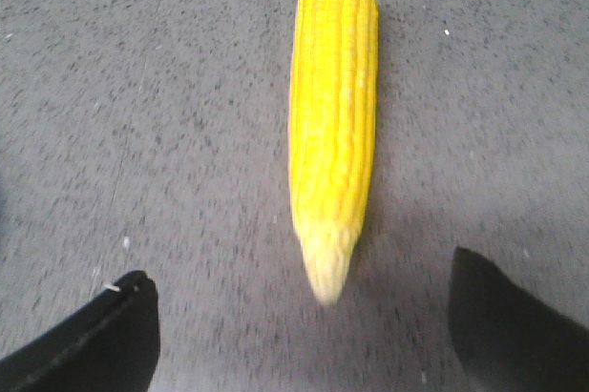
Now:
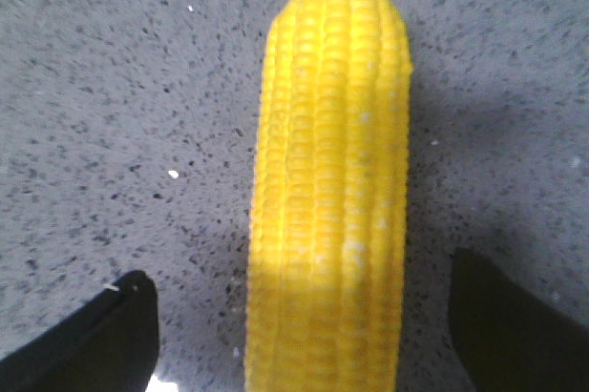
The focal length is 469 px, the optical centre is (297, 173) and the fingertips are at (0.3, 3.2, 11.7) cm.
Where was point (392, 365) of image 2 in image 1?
[368, 158]
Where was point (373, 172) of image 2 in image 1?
[356, 57]
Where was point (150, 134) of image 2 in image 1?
[226, 69]
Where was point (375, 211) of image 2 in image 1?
[357, 76]
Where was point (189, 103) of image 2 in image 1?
[249, 51]
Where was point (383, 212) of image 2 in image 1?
[361, 78]
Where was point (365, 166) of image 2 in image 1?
[351, 53]
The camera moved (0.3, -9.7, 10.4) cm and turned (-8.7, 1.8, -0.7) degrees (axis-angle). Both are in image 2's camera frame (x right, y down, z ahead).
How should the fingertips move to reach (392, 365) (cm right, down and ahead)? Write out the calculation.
In image 1: (368, 158)
Lens distortion: small
Without the rotation = (368, 158) rotated by (8.7, -1.8, 0.7) degrees = (355, 87)
Disparity in y = 87 − 365 = -278 px
Pixels from centre = 87 − 173 = -86 px
Depth = (focal length × move down − pixels from centre × move ahead) ÷ disparity = (469 × (-9.7) − (-86) × 10.4) ÷ (-278) = (-4549.3 − (-894.4)) ÷ (-278) = -3654.9 ÷ (-278) = 13.1 cm
Right of the camera = (x − centre x) × depth ÷ focal length = (392 − 297) × 13.1 ÷ 469 = 2.7 cm
Down from the camera = (y − centre y) × depth ÷ focal length = (365 − 173) × 13.1 ÷ 469 = 5.4 cm
From the fingertips = (right, down, depth) − fingertips = (2.7, 5.4, 13.1) − (0.3, 3.2, 11.7) = (2.4, 2.2, 1.4) cm
Between the fingers? no
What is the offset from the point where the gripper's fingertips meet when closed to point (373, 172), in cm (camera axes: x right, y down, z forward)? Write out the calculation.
In image 1: (356, 57)
Lens distortion: small
Without the rotation = (356, 57) rotated by (8.7, -1.8, 0.7) degrees = (346, -21)
Disparity in y = -21 − 172 = -193 px
Pixels from centre = -21 − 173 = -194 px
Depth = (focal length × move down − pixels from centre × move ahead) ÷ disparity = (469 × (-9.7) − (-194) × 10.4) ÷ (-193) = (-4549.3 − (-2017.6)) ÷ (-193) = -2531.7 ÷ (-193) = 13.1 cm
Right of the camera = (x − centre x) × depth ÷ focal length = (373 − 297) × 13.1 ÷ 469 = 2.1 cm
Down from the camera = (y − centre y) × depth ÷ focal length = (172 − 173) × 13.1 ÷ 469 = 0.0 cm
From the fingertips = (right, down, depth) − fingertips = (2.1, 0.0, 13.1) − (0.3, 3.2, 11.7) = (1.8, -3.2, 1.4) cm
Between the fingers? no
